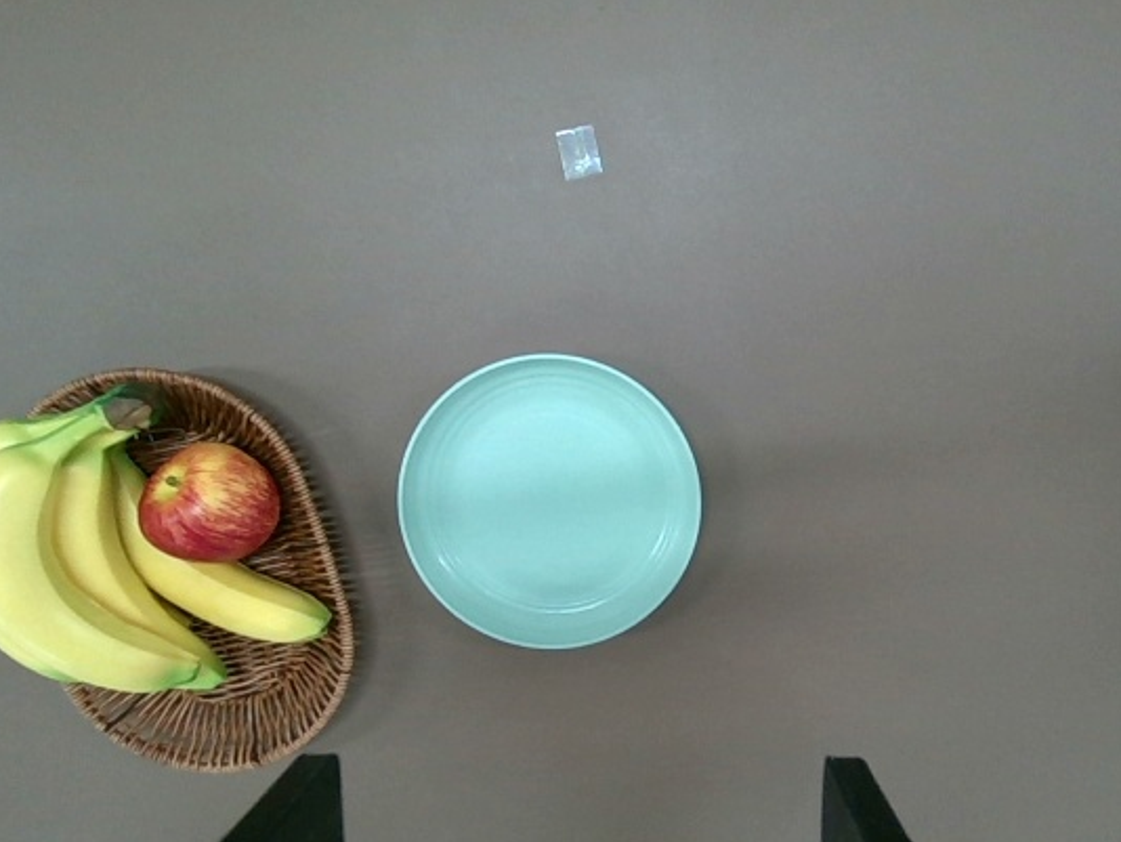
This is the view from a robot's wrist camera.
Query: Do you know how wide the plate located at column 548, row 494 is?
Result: About 19.5 cm.
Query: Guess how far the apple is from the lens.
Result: About 47.5 cm.
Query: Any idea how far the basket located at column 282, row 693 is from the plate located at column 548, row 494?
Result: About 23.5 cm.
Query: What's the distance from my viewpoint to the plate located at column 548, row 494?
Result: About 54.7 cm.
